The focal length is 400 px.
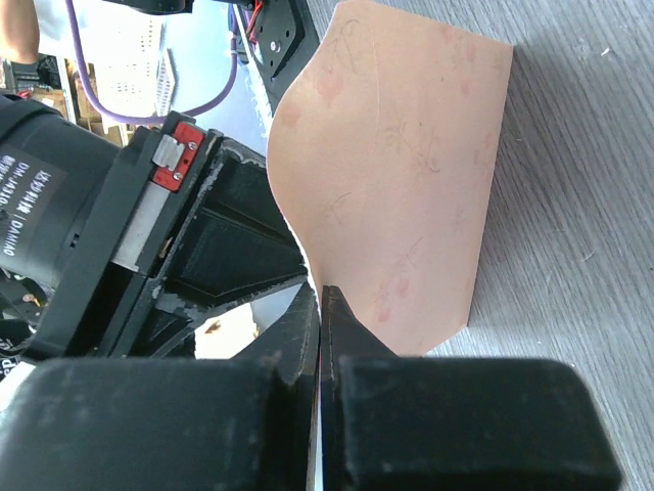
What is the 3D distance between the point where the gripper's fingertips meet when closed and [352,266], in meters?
0.015

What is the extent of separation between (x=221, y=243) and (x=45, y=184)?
0.057 m

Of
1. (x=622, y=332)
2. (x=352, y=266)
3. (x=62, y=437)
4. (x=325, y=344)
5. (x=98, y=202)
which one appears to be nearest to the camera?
(x=62, y=437)

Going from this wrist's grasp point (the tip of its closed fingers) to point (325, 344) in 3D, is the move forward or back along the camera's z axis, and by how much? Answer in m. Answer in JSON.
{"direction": "back", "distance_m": 0.058}

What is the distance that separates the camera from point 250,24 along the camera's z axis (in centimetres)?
39.2

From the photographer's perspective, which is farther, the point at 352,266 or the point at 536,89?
the point at 536,89

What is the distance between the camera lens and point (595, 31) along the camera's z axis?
168mm

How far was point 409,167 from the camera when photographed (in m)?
0.160

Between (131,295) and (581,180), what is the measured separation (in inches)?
7.64

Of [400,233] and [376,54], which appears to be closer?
[376,54]

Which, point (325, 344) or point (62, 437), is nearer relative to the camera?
point (62, 437)

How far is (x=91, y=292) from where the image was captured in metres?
0.121

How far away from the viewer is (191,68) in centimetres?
63.0

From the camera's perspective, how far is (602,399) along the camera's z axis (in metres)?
0.188

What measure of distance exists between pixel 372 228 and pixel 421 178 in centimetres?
3.5

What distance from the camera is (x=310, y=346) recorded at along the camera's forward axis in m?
0.089

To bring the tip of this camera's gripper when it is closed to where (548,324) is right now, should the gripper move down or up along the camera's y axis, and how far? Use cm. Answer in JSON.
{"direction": "down", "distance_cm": 2.3}

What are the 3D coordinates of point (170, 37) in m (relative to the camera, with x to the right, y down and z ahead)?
(-0.284, -0.372, 0.710)

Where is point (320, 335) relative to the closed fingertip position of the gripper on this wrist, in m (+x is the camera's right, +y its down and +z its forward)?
(0.001, 0.005, -0.047)

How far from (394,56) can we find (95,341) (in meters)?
0.141

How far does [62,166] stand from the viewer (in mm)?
125

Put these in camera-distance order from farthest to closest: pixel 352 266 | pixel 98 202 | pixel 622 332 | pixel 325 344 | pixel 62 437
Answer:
pixel 622 332 → pixel 352 266 → pixel 98 202 → pixel 325 344 → pixel 62 437

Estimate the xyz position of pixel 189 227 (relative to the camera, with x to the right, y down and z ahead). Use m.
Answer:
(-0.048, -0.006, 0.138)

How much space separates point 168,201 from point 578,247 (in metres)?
0.179

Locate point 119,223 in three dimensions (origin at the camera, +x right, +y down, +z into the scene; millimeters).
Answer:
(-63, -6, 119)

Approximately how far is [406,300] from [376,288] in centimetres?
2.7

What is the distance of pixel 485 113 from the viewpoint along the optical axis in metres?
0.193
